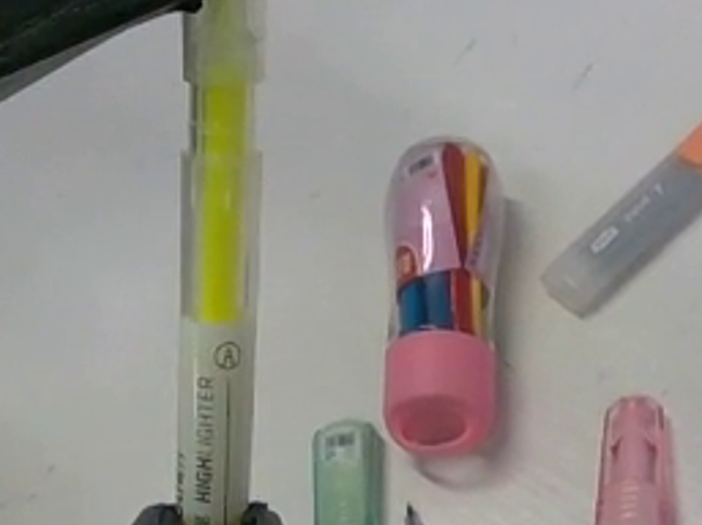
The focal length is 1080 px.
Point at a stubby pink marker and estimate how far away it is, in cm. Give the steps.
Pixel: (635, 512)
Edges: (594, 514), (678, 514)
Span in the image = 678 − 594 = 84 px
Physical span ≈ 2.9 cm
Depth = focal length × physical span / span in the image = 1080 × 2.9 / 84 = 37.3 cm
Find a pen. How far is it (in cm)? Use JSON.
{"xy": [217, 299], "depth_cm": 13.1}
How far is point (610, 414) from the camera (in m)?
0.39
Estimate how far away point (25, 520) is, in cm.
49.9
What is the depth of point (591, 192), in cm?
45.2
